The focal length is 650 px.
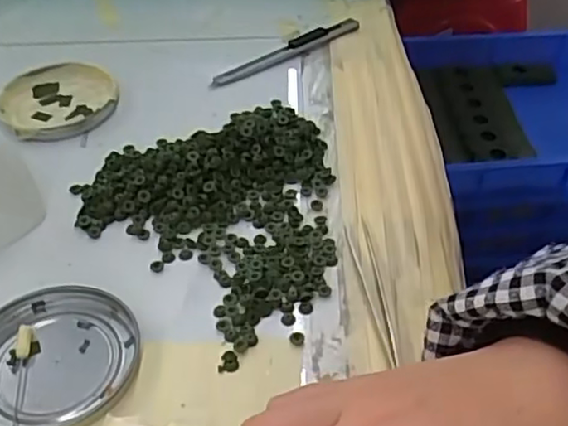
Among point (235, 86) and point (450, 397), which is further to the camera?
point (235, 86)

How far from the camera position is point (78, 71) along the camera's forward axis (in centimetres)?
47.7

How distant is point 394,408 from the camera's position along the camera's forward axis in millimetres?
215

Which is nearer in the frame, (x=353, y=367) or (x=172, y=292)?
(x=353, y=367)

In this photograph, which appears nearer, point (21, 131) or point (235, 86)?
point (21, 131)

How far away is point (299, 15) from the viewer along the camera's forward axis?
543 mm

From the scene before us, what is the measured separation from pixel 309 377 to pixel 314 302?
0.137 feet

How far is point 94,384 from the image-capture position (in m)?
0.29

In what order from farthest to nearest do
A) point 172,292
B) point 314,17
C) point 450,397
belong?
1. point 314,17
2. point 172,292
3. point 450,397

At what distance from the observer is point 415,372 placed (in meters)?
0.24

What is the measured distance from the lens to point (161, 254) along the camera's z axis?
35.1 cm

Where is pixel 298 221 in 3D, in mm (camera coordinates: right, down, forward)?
(9, 5, 366)

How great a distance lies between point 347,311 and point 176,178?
0.423 ft

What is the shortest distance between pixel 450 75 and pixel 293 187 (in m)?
0.84

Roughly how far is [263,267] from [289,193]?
60mm

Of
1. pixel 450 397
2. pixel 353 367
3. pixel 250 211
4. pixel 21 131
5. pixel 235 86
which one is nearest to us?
pixel 450 397

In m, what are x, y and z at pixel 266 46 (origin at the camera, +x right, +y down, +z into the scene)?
(-0.013, -0.128, 0.510)

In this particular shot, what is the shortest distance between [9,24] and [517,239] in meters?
0.77

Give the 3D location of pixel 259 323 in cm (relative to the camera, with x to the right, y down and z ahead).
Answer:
(-1.2, 5.5, 31.7)

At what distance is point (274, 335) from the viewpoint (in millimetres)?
313

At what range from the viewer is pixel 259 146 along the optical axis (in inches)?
15.64

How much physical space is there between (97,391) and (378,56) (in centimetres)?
31.5

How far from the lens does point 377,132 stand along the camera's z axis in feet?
1.39
